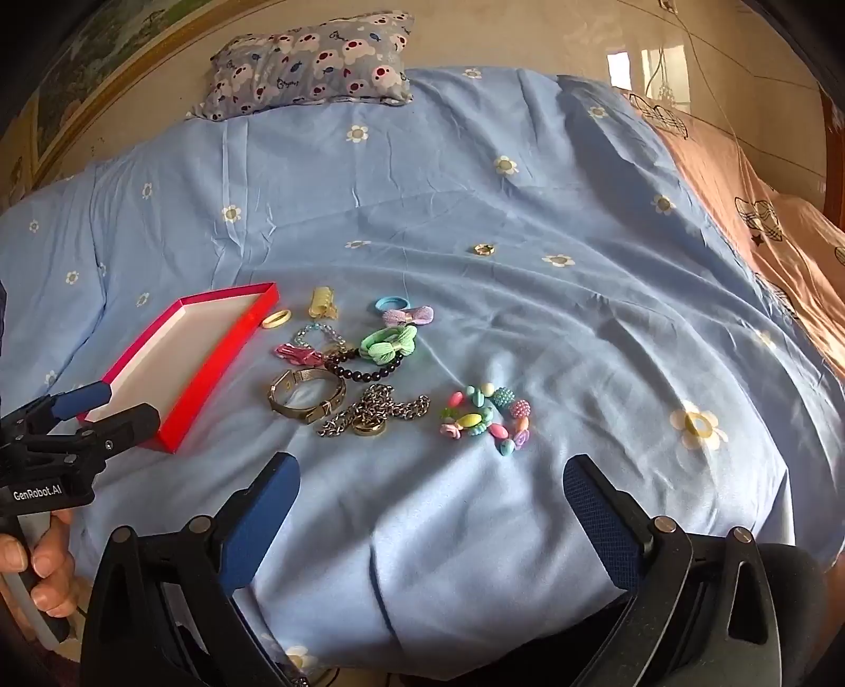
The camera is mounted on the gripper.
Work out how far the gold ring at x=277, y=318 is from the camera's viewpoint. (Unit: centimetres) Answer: approximately 38 cm
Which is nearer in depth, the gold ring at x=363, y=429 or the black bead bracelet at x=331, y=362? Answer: the gold ring
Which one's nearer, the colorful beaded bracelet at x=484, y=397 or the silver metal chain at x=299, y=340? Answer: the colorful beaded bracelet
